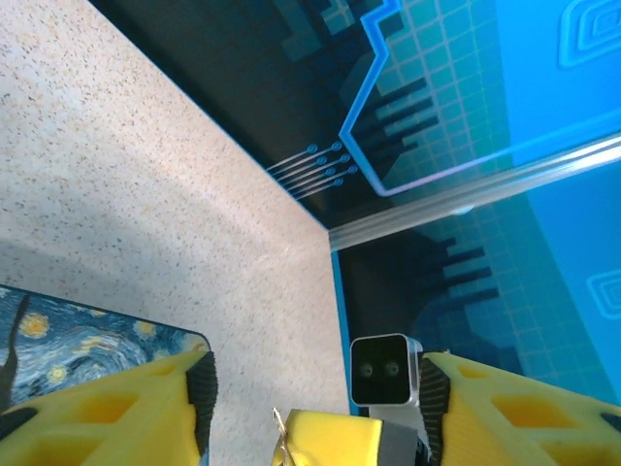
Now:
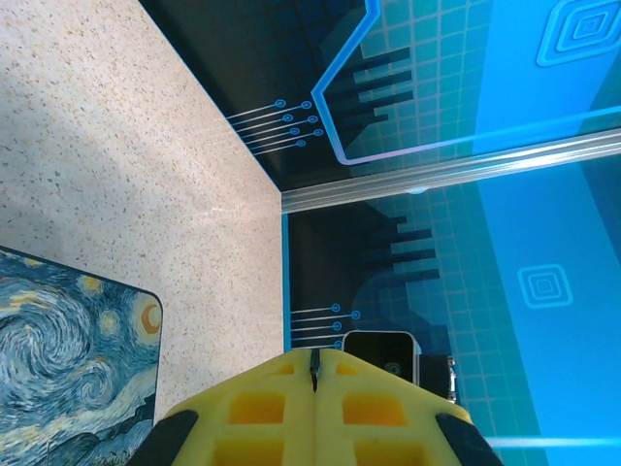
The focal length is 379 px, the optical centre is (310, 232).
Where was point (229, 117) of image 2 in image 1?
[267, 169]
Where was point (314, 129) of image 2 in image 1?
[348, 167]
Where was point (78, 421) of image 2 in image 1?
hidden
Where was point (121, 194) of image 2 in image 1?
[174, 251]
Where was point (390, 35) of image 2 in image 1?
[402, 70]
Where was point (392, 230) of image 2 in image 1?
[442, 254]
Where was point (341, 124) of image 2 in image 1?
[373, 158]
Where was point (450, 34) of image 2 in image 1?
[462, 57]
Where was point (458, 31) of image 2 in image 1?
[469, 53]
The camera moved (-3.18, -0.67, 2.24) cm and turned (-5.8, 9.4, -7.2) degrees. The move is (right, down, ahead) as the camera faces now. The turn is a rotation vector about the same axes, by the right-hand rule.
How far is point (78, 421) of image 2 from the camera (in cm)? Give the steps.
Match in image 1: hidden, so can't triangulate
Depth by eye ≈ 18.8 cm
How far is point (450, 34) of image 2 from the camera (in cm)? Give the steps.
Match in image 1: (462, 57)
Lens distortion: small
With the camera's turn undone = (462, 57) rotated by (5.8, -9.4, 7.2) degrees = (422, 37)
Disparity in x = 422 − 450 = -28 px
Pixels from centre = 422 − 310 = 112 px
Depth = (focal length × move right − pixels from centre × move ahead) ÷ disparity = (379 × (-3.18) − 112 × 2.24) ÷ (-28) = (-1205.22 − 250.88) ÷ (-28) = -1456.1 ÷ (-28) = 52.0 cm
